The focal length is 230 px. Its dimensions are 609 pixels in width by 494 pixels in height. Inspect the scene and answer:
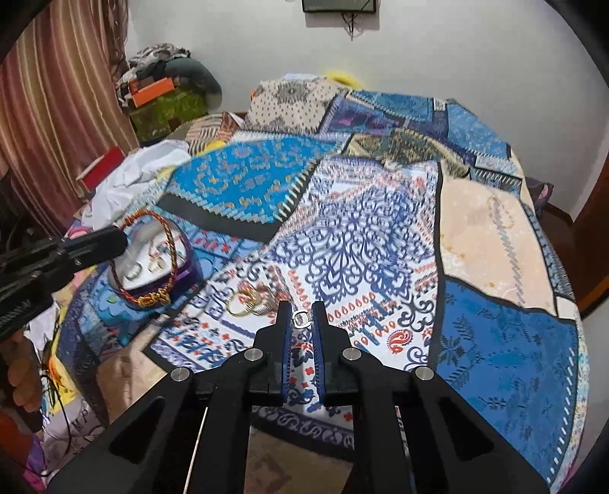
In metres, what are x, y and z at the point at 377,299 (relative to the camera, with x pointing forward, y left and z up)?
(0.146, -0.052, -0.032)

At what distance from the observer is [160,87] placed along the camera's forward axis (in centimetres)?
101.8

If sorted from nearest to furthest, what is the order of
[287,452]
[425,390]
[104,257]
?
[425,390] → [287,452] → [104,257]

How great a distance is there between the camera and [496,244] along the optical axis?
0.189 meters

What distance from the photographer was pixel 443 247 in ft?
0.587

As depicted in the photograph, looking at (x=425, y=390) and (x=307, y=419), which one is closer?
(x=425, y=390)

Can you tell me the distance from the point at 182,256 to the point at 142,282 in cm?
5.0

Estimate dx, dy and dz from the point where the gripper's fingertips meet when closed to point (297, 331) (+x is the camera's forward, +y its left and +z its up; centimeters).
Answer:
(1.3, 0.1, -1.4)

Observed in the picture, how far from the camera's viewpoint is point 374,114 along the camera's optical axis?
0.536 meters

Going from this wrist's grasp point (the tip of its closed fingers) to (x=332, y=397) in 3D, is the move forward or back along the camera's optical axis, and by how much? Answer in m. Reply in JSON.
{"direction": "back", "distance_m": 0.064}

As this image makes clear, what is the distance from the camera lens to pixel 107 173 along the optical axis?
85.2cm

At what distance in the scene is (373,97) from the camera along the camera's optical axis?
58.0 centimetres

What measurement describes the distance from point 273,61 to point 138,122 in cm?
105.2

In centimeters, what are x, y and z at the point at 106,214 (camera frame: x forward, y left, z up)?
(57.7, 62.4, 12.2)

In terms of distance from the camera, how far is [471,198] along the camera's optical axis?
0.224 m

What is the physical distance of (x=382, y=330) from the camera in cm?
13.4

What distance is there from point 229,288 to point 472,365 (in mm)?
179

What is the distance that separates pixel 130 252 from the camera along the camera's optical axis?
0.218 meters

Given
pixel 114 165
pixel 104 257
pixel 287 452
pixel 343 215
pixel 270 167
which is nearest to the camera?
pixel 287 452

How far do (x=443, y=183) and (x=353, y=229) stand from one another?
0.143 meters

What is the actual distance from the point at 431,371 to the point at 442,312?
0.285 ft

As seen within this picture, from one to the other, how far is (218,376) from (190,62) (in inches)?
69.46

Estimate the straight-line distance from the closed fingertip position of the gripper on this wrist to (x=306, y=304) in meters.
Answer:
0.024

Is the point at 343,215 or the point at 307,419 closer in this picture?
the point at 307,419

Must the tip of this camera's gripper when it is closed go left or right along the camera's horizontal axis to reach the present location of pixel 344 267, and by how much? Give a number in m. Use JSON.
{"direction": "right", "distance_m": 0.032}

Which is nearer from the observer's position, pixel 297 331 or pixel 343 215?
pixel 297 331

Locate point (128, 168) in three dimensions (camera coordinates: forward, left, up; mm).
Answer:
(680, 638, 316)
